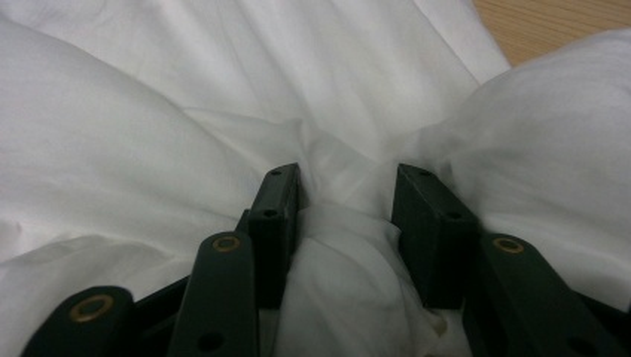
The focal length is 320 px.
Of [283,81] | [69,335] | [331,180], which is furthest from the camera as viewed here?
[283,81]

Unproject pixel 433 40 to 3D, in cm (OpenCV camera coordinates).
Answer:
(5.2, -6.0, 13.9)

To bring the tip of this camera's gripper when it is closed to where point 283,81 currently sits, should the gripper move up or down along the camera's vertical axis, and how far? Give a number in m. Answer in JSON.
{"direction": "up", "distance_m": 0.049}

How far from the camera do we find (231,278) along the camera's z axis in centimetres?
6.1

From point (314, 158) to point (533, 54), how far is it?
113 mm

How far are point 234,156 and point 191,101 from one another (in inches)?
1.24

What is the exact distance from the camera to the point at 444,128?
11.6 centimetres

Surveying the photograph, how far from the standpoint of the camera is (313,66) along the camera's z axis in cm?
13.4

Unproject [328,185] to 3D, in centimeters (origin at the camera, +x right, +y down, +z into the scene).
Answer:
(0.5, 0.2, 10.9)

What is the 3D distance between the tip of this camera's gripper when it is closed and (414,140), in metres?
0.04

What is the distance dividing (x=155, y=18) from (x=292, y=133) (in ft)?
0.30

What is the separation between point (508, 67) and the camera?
0.14 metres

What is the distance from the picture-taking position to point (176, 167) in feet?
0.37

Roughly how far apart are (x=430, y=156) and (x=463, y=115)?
0.03 metres

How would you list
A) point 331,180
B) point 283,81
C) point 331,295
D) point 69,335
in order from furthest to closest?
1. point 283,81
2. point 331,180
3. point 331,295
4. point 69,335

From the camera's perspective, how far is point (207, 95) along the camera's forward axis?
0.13 m

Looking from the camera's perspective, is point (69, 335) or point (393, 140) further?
point (393, 140)

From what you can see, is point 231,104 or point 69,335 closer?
point 69,335

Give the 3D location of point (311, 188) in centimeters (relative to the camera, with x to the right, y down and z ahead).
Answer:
(-0.1, 0.3, 10.8)

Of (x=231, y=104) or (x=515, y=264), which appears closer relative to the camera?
(x=515, y=264)

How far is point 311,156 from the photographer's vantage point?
11.6cm

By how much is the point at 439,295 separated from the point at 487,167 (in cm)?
4.9

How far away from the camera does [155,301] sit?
0.208 ft

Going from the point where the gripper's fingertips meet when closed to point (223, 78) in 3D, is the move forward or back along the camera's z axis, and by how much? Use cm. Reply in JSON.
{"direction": "forward", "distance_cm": 2.0}

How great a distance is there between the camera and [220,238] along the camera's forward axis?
2.88 inches

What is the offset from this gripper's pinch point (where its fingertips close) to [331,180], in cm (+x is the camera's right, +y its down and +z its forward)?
(-0.3, -0.8, -0.3)
